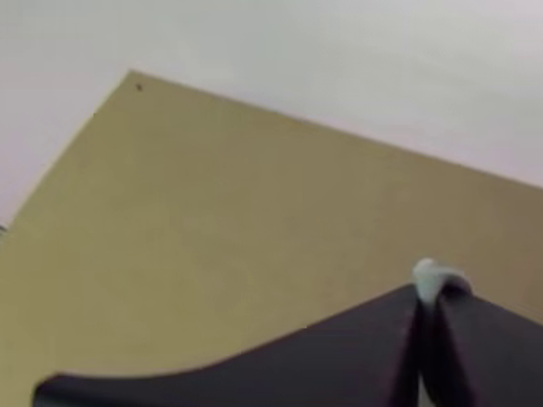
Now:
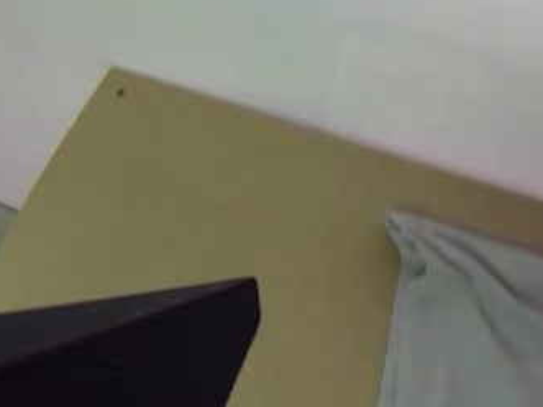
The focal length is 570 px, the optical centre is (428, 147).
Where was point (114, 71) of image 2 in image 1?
[131, 73]
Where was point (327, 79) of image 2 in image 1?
[305, 74]
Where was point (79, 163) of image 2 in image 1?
[103, 132]
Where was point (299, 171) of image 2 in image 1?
[283, 145]
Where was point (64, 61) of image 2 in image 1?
[85, 69]
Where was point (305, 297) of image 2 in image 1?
[291, 228]
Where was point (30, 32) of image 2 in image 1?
[57, 43]
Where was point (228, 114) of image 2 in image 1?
[225, 106]
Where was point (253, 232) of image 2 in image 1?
[247, 183]
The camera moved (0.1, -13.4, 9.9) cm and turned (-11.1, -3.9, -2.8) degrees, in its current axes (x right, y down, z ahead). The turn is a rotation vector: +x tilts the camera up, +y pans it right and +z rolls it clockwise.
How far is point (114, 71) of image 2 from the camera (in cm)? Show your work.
In image 1: (131, 73)
Lens distortion: too large to triangulate
Estimated depth ≈ 44.9 cm
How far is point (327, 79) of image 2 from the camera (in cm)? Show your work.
In image 1: (305, 74)
Lens distortion: small
Corrected for the turn = (305, 74) rotated by (11.1, 3.9, 2.8) degrees = (347, -46)
Disparity in y = -46 − 79 = -125 px
Pixels from centre = -46 − 147 = -193 px
Depth = (focal length × move down − pixels from centre × move ahead) ÷ disparity = (570 × (-13.4) − (-193) × 9.9) ÷ (-125) = (-7638 − (-1910.7)) ÷ (-125) = -5727.3 ÷ (-125) = 45.8 cm
